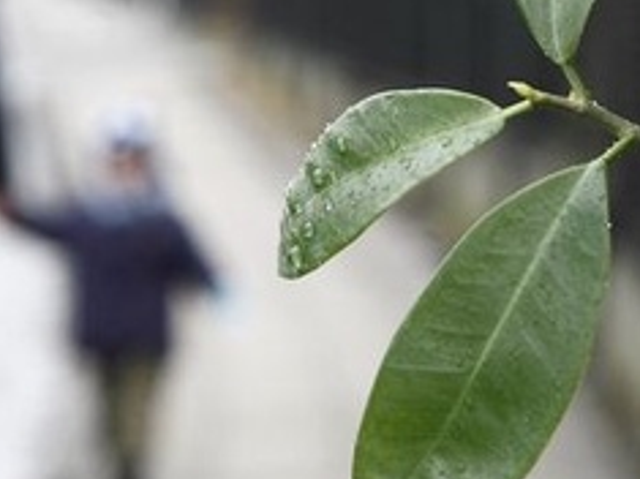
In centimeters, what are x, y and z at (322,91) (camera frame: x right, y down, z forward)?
(2, -116, 1708)

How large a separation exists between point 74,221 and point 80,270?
0.14m

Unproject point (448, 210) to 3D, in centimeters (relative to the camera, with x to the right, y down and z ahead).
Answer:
(65, -14, 1097)

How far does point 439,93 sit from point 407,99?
0.01 meters

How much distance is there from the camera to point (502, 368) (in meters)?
0.71

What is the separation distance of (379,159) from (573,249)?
73 mm

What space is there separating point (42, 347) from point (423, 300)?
309 inches

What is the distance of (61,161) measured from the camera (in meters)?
13.6

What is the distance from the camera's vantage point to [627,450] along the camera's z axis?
6.15 meters

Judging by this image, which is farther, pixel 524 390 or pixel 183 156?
pixel 183 156

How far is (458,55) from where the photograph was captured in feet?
34.4

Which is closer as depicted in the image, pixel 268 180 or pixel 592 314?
pixel 592 314

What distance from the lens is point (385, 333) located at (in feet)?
26.5

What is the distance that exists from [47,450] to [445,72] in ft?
15.3

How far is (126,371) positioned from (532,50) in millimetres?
3386

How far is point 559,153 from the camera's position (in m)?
8.53

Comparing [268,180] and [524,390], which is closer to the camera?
[524,390]

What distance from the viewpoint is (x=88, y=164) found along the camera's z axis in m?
13.0

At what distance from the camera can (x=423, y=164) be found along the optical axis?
2.38ft

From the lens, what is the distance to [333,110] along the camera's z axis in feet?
52.5

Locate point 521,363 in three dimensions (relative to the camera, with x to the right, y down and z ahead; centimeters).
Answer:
(7, 4, 71)
